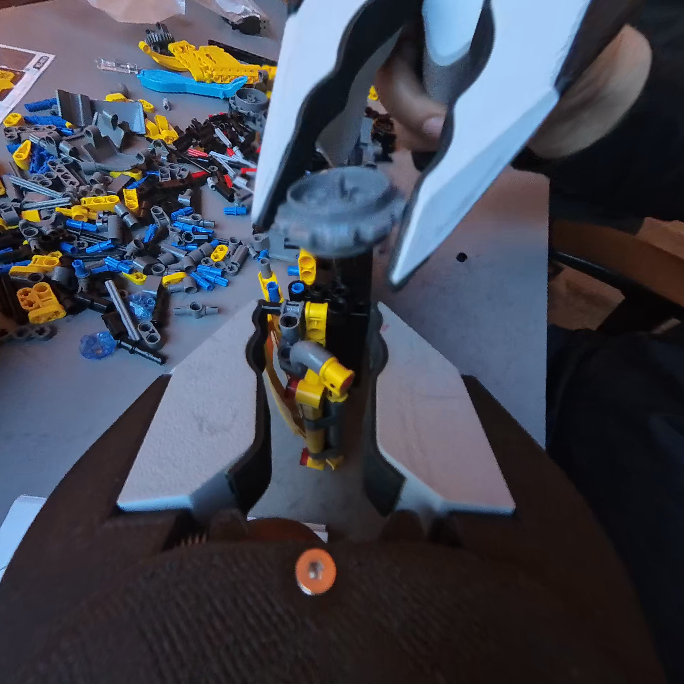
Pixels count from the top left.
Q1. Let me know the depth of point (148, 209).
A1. 21.4 centimeters

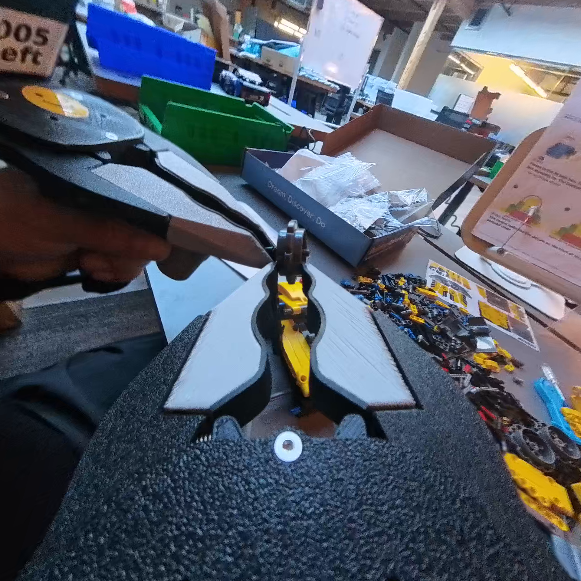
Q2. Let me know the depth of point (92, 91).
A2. 260.3 centimeters

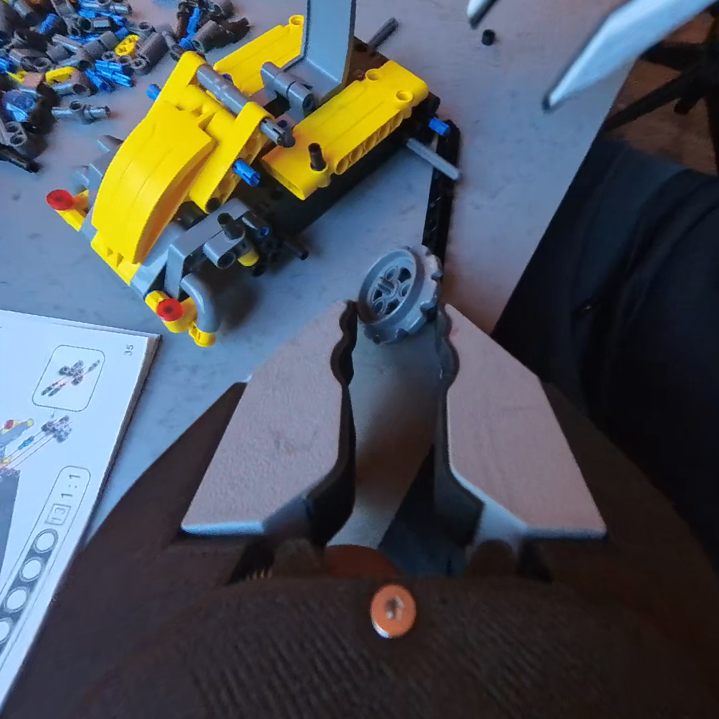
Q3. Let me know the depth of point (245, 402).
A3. 9.2 centimeters

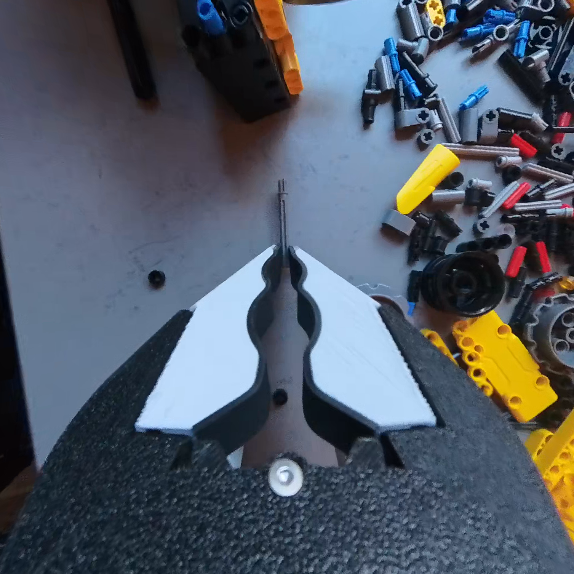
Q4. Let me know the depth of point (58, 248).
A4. 15.8 centimeters

